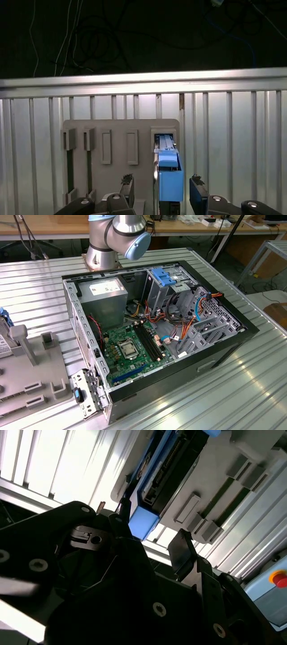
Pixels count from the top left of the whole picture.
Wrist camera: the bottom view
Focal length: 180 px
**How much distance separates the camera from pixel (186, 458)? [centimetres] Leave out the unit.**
12.8

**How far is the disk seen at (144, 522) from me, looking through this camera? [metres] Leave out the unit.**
0.148

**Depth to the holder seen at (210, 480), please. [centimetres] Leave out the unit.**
28.5

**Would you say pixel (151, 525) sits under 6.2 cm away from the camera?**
Nope

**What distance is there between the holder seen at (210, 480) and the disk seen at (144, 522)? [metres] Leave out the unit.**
0.192

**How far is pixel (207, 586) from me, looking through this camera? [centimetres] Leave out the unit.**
8.9

